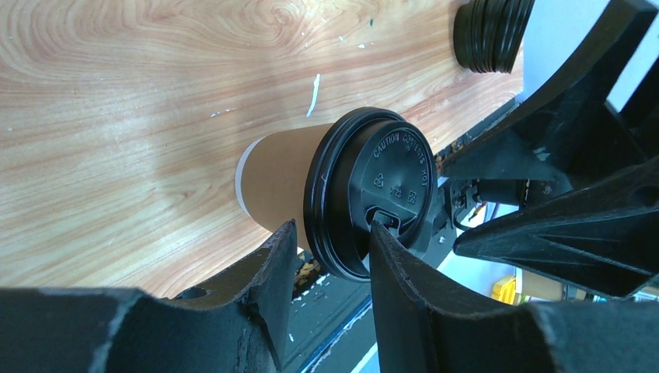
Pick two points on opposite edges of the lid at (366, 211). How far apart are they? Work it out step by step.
Real size ≈ 8.3 cm
Opposite edges: (356, 280), (383, 109)
Size in pixels = √((383 - 356)² + (280 - 109)²) = 173 px
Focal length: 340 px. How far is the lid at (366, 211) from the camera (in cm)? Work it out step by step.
Depth = focal length · real size / size in pixels = 340 · 8.3 / 173 = 16.3 cm
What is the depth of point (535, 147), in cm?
19.3
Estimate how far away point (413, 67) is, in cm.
34.8
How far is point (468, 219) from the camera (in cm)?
50.1
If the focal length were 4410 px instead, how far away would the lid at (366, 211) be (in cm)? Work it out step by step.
Depth = focal length · real size / size in pixels = 4410 · 8.3 / 173 = 211.6 cm
